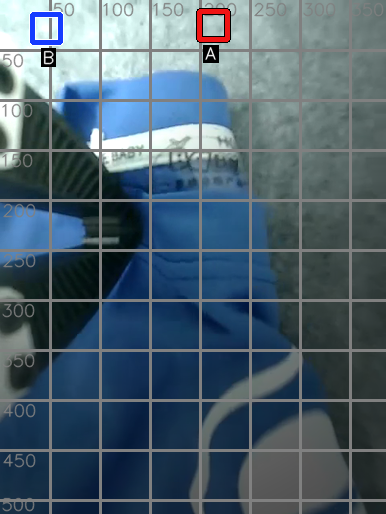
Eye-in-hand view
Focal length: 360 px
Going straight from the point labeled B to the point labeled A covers 7.2 cm.
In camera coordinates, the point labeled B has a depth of 14.5 cm.
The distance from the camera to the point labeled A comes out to 11.9 cm.
